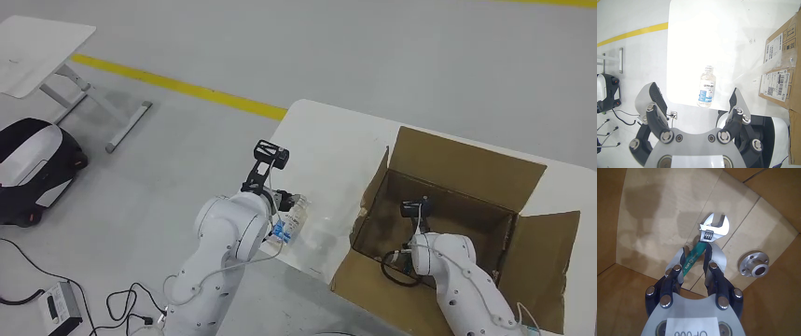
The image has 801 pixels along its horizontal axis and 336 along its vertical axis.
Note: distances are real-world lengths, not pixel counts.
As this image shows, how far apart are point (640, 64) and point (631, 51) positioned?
323 millimetres

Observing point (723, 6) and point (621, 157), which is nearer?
point (723, 6)

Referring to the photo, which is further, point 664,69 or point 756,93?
point 664,69

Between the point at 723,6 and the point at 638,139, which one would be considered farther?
the point at 723,6

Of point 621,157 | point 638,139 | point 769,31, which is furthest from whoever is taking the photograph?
point 621,157

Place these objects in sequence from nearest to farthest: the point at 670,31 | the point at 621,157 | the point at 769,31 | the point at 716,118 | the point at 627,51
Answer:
the point at 769,31
the point at 670,31
the point at 716,118
the point at 627,51
the point at 621,157

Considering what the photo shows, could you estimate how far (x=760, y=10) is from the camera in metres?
0.282

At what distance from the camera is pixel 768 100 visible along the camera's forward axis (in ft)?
0.998

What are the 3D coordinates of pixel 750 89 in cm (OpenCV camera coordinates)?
(23.3, 2.2, 32.3)

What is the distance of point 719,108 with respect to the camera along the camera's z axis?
1.193 ft

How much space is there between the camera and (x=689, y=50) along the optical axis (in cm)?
38.0

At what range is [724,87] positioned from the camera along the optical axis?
1.152 ft

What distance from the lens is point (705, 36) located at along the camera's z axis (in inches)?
13.94

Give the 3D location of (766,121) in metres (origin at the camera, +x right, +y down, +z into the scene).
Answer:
(0.620, 0.322, 0.624)

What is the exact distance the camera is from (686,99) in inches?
15.93

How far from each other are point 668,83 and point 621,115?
6.066 feet

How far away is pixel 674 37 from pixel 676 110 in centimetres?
95.8

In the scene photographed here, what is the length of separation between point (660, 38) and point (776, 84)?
1352 mm

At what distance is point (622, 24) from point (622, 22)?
2.21 inches

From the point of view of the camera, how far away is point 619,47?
133.7 centimetres

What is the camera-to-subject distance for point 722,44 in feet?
1.109

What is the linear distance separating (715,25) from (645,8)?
1.579m

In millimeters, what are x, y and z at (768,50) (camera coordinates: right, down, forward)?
(278, -134, 275)
